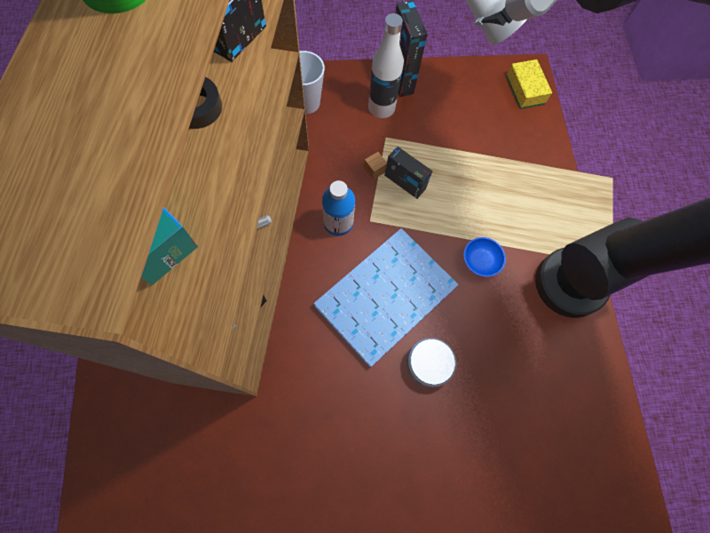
Operator: What's the depth of the bottle located at (338, 209) in this frame?
a: 38.2cm
b: 82.1cm
Robot: b: 82.1cm
Operator: the depth at the can located at (431, 362)?
a: 27.9cm
b: 47.6cm
c: 81.0cm
d: 137.9cm
Robot: c: 81.0cm
Operator: Which one is closer to the lens, the sponge located at (528, 83) or point (0, 70), in this image?
a: point (0, 70)
b: the sponge located at (528, 83)
Robot: b: the sponge located at (528, 83)
Operator: What's the distance to the bowl located at (485, 257) from the camera position?
a: 91.2cm
b: 188.6cm
c: 390.0cm
d: 806.3cm
Robot: a: 91.2cm
Operator: Tell me how far it is between the can located at (431, 362) and the sponge located at (528, 83).
a: 193.3cm
b: 37.6cm
c: 64.9cm
d: 112.0cm
Robot: c: 64.9cm
